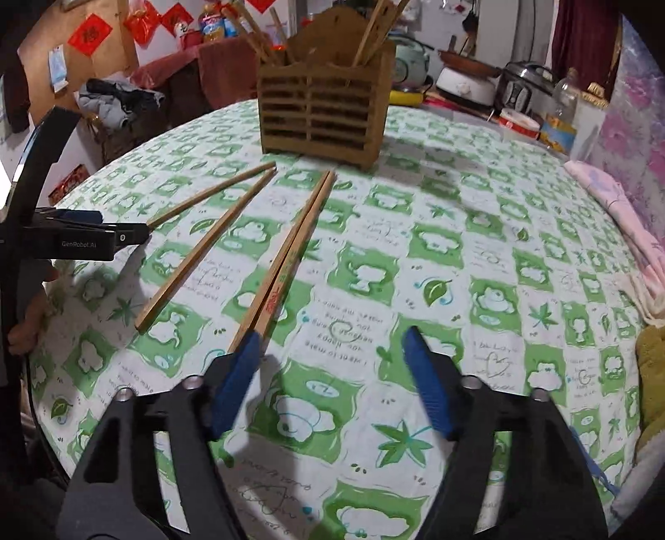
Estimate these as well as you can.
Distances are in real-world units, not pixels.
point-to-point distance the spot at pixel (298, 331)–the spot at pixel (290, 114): 9.4 in
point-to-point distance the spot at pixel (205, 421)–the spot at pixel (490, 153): 19.5 in
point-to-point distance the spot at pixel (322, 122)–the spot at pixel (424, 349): 10.0 in
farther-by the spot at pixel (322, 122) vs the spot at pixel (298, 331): 4.6 in
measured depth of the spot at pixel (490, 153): 14.0 in
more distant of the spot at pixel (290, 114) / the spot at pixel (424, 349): the spot at pixel (290, 114)
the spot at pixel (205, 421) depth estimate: 2.4 in
